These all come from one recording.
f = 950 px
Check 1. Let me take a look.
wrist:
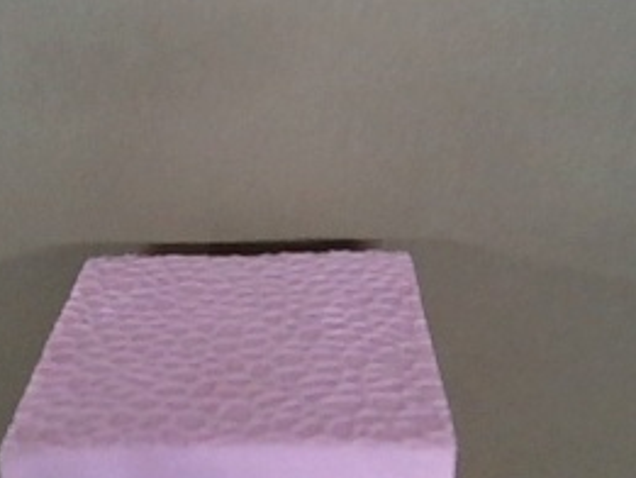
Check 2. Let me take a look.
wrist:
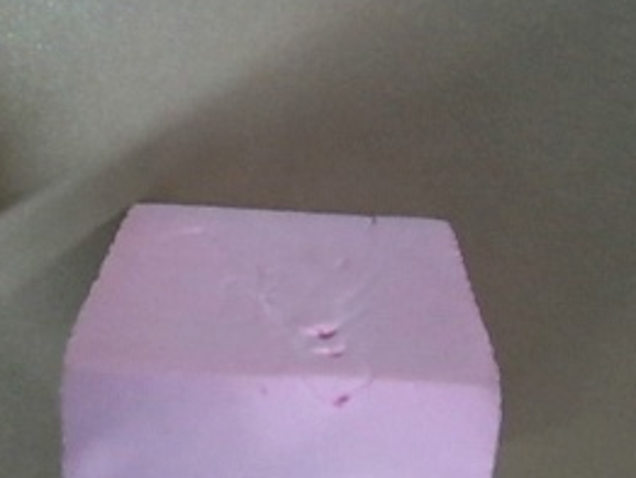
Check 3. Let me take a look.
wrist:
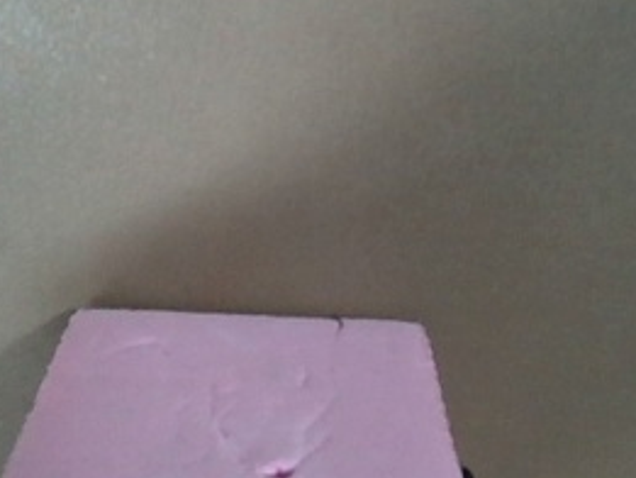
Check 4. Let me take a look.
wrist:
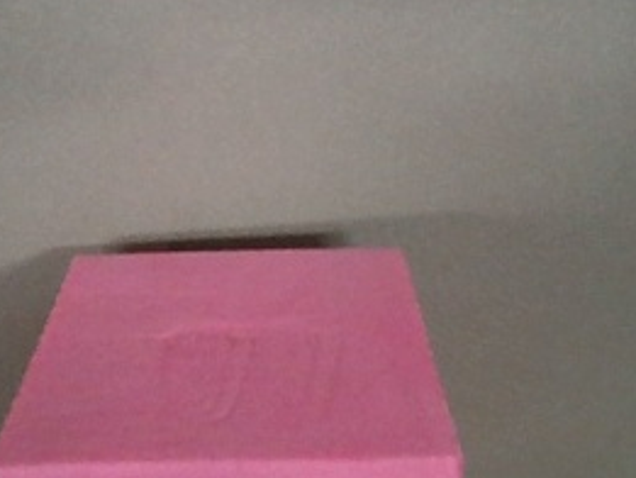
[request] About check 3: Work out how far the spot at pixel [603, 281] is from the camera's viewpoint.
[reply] 17.9cm
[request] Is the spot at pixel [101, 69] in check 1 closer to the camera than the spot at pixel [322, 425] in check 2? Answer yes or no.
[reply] no
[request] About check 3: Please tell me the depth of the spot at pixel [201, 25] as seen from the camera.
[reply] 15.7cm
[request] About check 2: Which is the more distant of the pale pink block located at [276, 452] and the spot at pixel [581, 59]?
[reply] the spot at pixel [581, 59]
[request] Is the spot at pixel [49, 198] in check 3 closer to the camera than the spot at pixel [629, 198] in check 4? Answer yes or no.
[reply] yes
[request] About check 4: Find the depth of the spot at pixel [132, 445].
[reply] 12.0cm
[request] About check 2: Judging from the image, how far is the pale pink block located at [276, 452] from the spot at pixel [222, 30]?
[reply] 7.8cm
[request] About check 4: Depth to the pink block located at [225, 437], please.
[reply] 12.2cm
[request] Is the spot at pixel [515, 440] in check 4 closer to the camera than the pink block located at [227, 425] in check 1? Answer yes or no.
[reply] no
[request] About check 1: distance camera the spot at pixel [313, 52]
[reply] 17.1cm
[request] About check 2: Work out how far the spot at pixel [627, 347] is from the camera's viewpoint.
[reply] 20.5cm
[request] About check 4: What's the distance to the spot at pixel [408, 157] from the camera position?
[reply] 18.4cm
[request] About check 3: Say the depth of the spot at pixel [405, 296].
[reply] 17.8cm
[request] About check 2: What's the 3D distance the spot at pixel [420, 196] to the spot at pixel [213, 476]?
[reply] 7.4cm
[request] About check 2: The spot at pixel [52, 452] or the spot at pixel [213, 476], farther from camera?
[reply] the spot at pixel [52, 452]
